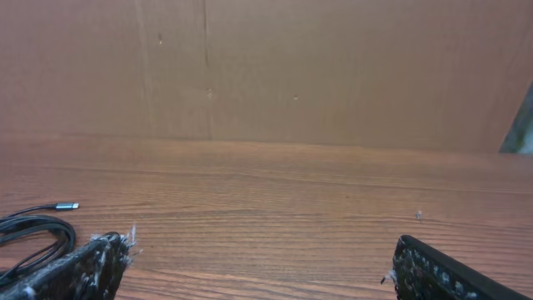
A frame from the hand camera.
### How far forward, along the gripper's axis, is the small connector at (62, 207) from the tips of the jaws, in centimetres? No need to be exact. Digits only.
26

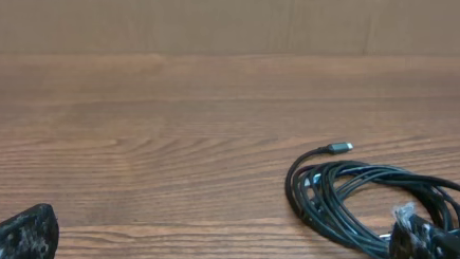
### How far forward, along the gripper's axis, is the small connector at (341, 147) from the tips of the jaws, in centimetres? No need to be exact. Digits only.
25

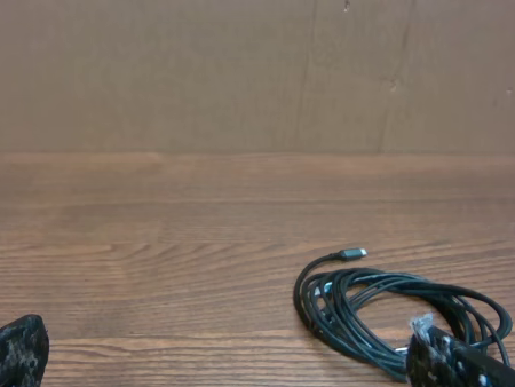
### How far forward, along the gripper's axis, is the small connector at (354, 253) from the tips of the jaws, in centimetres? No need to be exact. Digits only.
25

